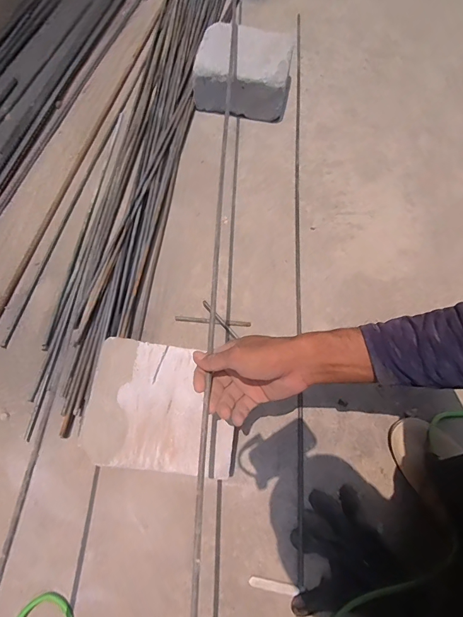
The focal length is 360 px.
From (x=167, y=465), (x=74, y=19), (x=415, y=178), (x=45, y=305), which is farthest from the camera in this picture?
(x=74, y=19)

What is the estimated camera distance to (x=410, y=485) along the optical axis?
53.2 centimetres

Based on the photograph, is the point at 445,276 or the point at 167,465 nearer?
the point at 167,465

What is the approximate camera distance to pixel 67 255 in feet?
2.221

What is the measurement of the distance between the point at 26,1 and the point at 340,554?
4.838ft

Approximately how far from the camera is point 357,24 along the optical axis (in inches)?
39.20

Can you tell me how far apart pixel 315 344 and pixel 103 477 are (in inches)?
14.76

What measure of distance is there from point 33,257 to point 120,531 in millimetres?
498

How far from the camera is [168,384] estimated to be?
19.31 inches

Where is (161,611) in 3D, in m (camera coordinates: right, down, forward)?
(-0.093, 0.406, 0.480)

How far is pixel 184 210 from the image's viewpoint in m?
0.714

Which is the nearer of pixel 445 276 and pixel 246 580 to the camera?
pixel 246 580

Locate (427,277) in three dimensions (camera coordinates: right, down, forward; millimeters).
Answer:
(370, -59, 675)

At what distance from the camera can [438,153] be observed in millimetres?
805

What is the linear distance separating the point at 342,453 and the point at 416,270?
370 mm

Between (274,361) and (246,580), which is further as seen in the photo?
(246,580)

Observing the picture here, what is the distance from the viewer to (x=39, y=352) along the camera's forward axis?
60.8 centimetres

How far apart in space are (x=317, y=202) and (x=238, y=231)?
182 mm

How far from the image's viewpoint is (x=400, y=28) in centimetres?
98.9

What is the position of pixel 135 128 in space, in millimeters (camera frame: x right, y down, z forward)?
(-216, -404, 805)

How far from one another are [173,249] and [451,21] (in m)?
1.070

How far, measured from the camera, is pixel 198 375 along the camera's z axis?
1.352 ft

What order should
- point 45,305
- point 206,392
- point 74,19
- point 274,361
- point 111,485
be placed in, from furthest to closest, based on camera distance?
point 74,19, point 45,305, point 111,485, point 206,392, point 274,361
